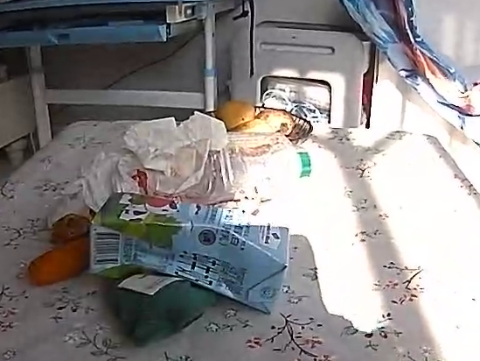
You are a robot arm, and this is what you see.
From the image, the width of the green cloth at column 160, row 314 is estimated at 3.5 cm.
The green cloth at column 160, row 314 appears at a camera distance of 29.9 cm.
